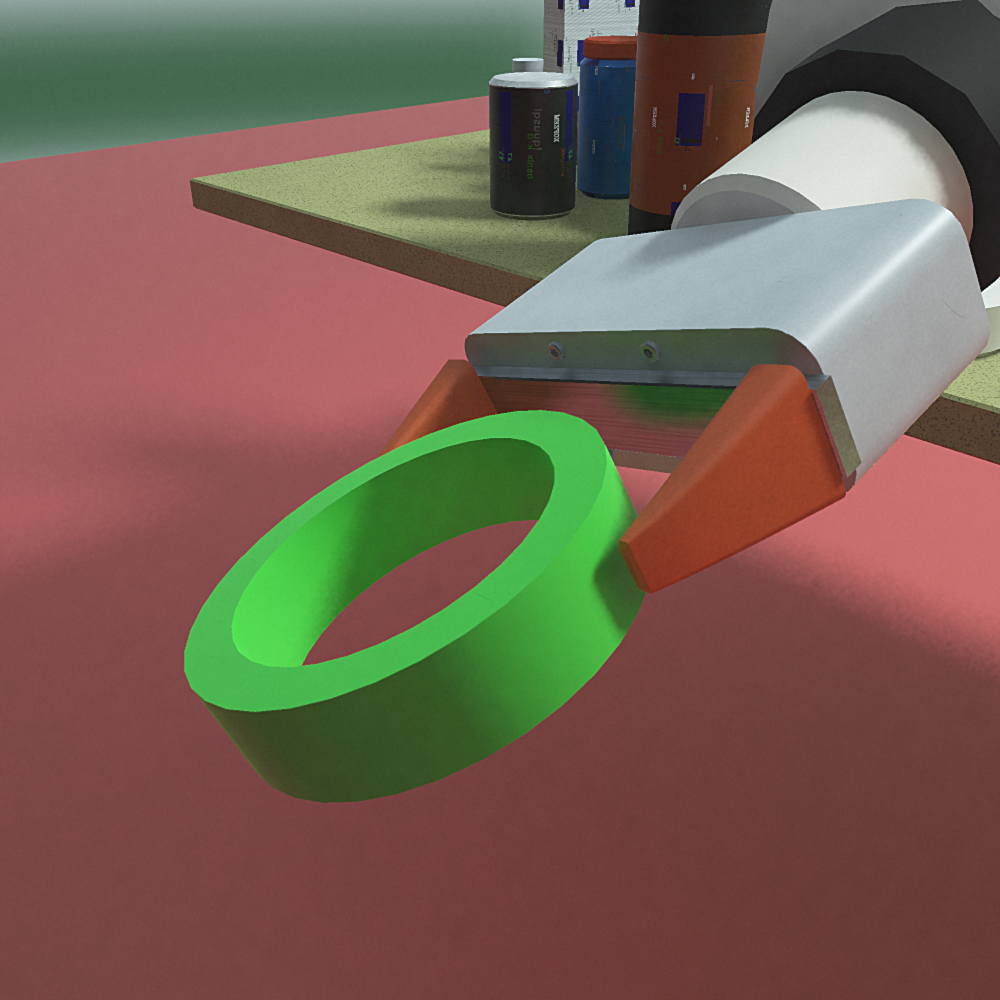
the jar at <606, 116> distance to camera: 35.8 inches
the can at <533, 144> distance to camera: 33.4 inches
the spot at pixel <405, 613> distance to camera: 60.9 inches
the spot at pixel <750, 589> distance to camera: 62.8 inches
